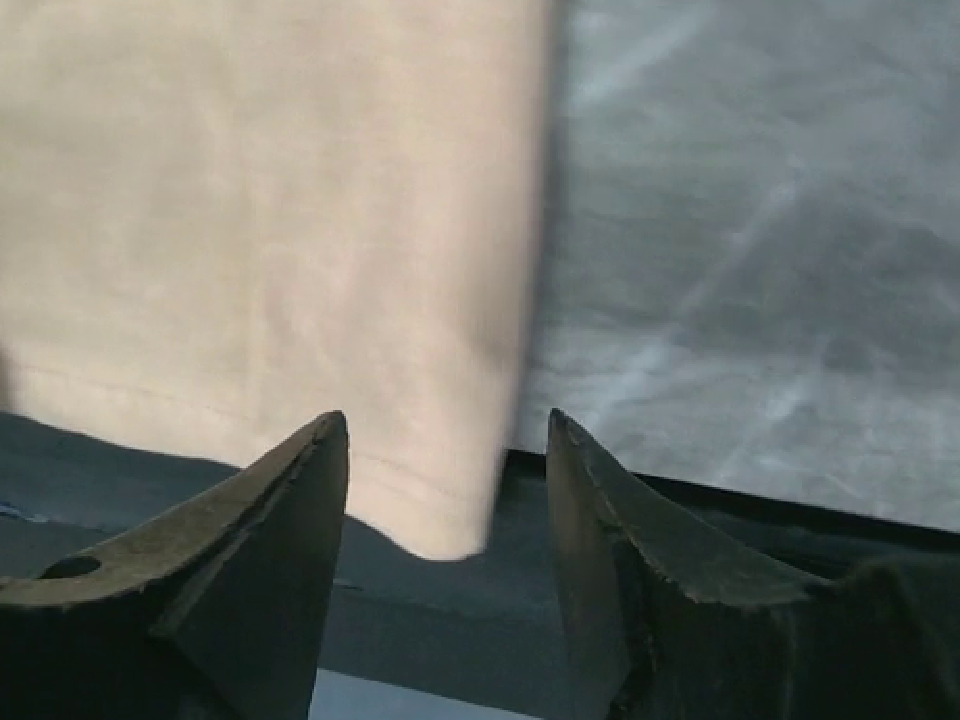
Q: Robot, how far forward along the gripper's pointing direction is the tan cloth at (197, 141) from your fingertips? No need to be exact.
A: 7 cm
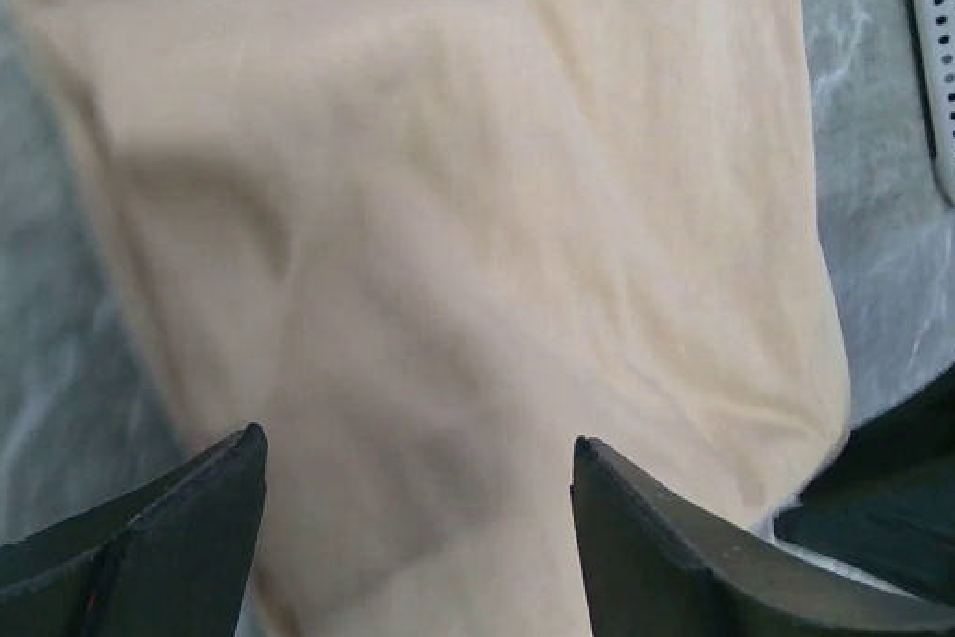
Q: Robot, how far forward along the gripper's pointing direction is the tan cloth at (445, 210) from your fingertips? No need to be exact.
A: 7 cm
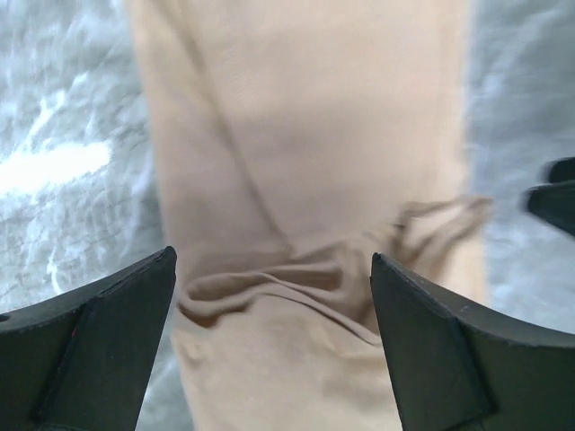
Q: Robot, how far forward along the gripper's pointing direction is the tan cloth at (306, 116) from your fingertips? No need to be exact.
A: 12 cm
